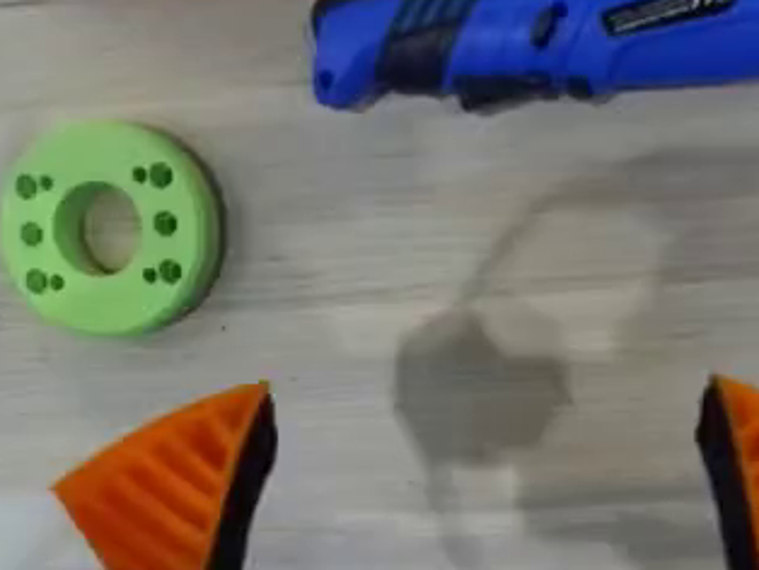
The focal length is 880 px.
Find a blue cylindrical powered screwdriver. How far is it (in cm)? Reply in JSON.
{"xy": [605, 20], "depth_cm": 30.6}
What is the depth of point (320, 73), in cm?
33.1
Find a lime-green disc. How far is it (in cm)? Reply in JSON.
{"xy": [95, 155], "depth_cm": 35.4}
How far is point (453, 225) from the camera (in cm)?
36.1
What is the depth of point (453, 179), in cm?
35.9
